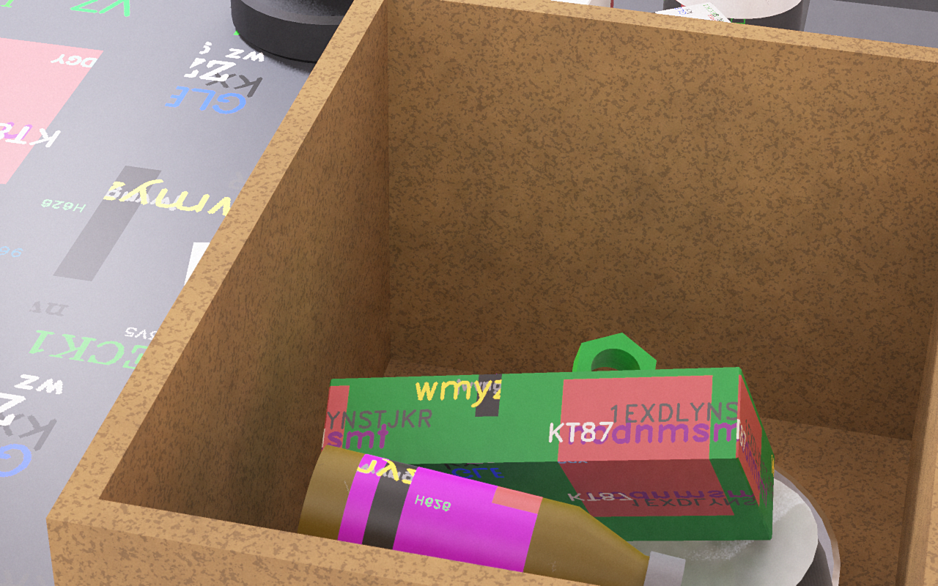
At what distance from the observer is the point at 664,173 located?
1.054 metres

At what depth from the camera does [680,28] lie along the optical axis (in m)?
1.010

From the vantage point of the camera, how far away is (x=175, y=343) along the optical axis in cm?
80.8

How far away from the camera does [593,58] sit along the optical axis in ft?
3.370

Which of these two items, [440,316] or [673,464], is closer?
[673,464]

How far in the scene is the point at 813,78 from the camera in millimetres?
1006

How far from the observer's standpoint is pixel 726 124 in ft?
3.382

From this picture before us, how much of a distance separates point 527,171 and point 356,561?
39.2cm

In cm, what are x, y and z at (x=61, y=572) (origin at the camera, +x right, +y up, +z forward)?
(-13.8, -9.5, 74.2)

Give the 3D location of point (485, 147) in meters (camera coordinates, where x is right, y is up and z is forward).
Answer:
(0.008, 0.071, 1.070)

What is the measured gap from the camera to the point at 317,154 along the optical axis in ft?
3.122

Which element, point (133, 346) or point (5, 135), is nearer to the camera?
point (133, 346)

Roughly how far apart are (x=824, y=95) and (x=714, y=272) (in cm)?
11.6

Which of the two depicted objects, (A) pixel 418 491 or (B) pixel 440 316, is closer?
(A) pixel 418 491

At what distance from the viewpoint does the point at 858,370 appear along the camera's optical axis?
43.04 inches

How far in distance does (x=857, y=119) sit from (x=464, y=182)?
0.197 meters

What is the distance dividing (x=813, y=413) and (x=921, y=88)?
0.197 m
